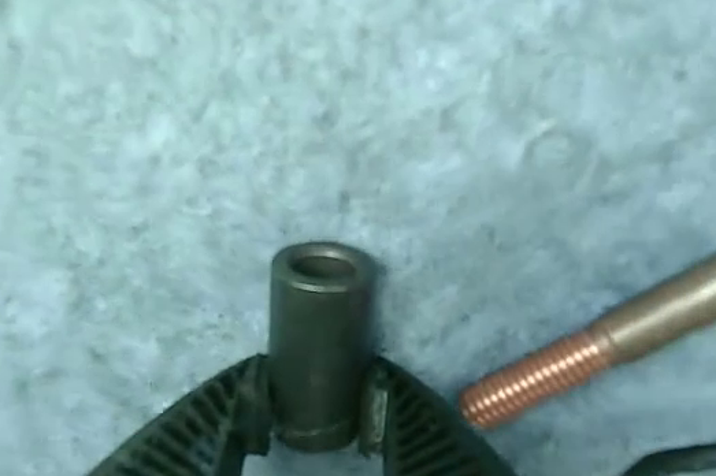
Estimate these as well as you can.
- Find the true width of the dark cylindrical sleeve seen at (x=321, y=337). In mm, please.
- 19mm.
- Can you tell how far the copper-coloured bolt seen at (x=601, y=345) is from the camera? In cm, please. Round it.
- 11cm.
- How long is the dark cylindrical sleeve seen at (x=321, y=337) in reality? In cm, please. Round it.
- 4cm.
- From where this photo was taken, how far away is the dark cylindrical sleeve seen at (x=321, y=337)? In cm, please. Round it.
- 10cm.
